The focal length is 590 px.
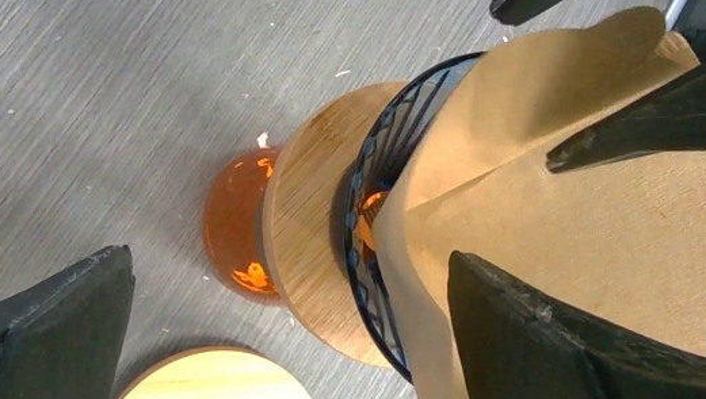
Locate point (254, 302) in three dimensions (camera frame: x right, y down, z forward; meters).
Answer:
(-0.056, 0.058, 0.327)

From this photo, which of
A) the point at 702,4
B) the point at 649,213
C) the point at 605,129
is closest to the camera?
the point at 605,129

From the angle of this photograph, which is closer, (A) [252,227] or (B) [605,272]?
(B) [605,272]

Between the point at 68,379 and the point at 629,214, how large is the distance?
14.2 centimetres

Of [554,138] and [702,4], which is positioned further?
[702,4]

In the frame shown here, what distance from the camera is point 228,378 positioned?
295 mm

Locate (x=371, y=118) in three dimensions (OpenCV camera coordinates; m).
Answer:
(0.006, -0.028, 0.201)

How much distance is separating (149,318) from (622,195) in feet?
0.777

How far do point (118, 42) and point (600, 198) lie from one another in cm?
24.7

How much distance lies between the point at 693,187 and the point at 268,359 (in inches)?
9.41

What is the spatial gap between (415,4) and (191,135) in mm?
167

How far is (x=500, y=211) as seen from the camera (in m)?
0.177

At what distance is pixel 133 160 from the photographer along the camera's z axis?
0.987 feet

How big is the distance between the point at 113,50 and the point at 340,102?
165mm

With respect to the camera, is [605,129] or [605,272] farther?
[605,272]

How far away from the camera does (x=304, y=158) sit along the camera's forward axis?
0.191m

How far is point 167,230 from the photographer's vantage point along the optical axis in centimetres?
30.8

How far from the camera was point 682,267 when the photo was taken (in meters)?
0.159

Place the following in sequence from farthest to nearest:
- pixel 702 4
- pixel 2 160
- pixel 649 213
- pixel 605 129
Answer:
pixel 702 4, pixel 2 160, pixel 649 213, pixel 605 129

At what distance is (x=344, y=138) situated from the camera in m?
0.196

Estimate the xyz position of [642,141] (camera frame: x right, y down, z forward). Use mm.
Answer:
(59, -12, 126)

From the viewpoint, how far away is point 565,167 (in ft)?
0.503

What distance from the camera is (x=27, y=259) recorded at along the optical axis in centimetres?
27.8
